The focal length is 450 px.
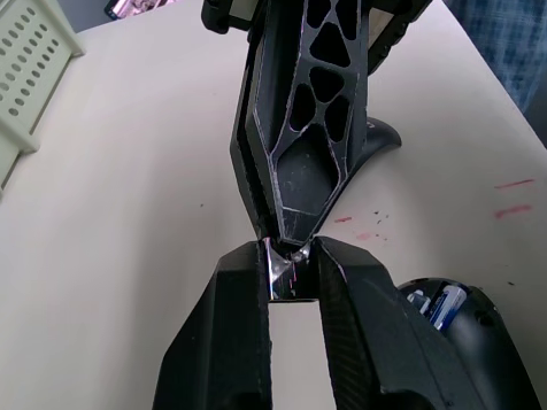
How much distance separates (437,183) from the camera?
30.1 cm

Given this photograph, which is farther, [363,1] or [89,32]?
[89,32]

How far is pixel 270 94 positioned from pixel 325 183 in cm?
2.5

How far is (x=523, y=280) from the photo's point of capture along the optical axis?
0.796ft

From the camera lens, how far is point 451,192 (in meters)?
0.29

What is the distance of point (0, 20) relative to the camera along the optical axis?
0.46 m

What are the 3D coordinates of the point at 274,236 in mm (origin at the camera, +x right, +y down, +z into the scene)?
(0, 7, 102)

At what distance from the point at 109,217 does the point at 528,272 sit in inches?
11.76

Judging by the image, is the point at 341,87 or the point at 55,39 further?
the point at 55,39

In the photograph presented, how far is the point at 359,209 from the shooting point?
0.30m

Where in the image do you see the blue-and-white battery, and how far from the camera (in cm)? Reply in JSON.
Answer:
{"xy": [440, 304], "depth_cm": 22.4}

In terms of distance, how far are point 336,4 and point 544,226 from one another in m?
0.21

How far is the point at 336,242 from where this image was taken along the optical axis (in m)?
0.10

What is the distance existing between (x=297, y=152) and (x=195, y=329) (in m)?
0.05

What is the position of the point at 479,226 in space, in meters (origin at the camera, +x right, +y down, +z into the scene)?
(0.121, 0.013, 0.271)

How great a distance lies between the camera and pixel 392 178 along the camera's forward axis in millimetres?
315

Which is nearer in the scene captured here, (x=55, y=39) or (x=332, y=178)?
(x=332, y=178)

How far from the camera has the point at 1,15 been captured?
45.5 cm

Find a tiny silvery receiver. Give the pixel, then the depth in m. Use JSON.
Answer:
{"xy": [280, 275], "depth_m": 0.098}
